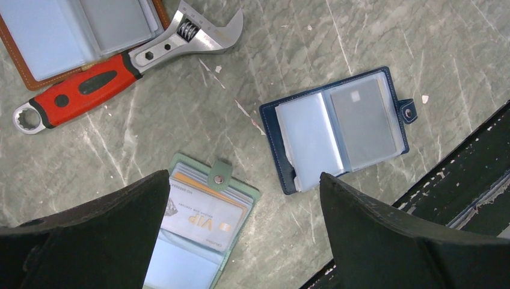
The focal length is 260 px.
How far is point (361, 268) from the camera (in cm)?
9.1
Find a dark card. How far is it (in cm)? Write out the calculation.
Location: (364, 117)
Edges: (355, 81), (378, 159)
Size in pixels = √((378 − 355)² + (159 − 81)²) = 81 px
Actual size ≈ 9.0 cm
Depth = focal length × actual size ÷ size in pixels = 260 × 9.0 ÷ 81 = 28.9 cm
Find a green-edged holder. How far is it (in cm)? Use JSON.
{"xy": [207, 223], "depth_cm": 28.0}
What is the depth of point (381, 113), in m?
0.284
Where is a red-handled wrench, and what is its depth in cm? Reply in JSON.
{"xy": [120, 66], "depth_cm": 25.8}
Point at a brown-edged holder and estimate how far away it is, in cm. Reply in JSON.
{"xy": [60, 30], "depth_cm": 25.5}
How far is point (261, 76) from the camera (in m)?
0.286
